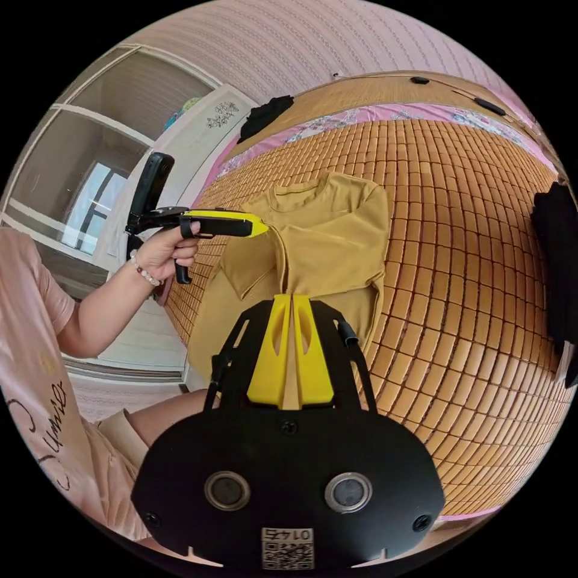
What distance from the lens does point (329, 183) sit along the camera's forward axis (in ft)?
0.977

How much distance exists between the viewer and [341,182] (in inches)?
11.18

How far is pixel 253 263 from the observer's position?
365mm

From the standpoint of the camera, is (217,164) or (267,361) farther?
(217,164)

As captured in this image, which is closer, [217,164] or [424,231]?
[424,231]

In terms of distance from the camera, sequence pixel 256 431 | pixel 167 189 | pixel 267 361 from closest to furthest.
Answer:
pixel 256 431 < pixel 267 361 < pixel 167 189

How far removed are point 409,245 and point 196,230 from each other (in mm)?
288

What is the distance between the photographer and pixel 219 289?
0.421 m

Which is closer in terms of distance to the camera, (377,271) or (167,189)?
(377,271)

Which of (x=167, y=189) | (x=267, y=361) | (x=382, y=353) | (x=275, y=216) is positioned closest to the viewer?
(x=267, y=361)

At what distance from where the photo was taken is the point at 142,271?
0.195m

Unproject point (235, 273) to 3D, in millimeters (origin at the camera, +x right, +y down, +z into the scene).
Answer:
(-133, -53, 395)

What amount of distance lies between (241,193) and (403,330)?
2.015 ft

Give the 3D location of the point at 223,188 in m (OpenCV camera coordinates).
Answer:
(-0.322, -0.515, 0.683)

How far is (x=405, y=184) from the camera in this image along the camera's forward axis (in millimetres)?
212

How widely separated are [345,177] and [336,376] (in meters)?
0.352

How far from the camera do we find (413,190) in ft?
0.662

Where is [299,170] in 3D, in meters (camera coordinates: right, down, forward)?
(0.026, -0.334, 0.380)

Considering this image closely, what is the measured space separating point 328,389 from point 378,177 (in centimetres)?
35.2

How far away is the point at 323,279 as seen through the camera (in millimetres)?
228

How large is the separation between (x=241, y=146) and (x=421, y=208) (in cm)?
119.8

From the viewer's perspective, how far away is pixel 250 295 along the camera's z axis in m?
0.342

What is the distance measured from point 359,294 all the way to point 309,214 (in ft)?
0.643
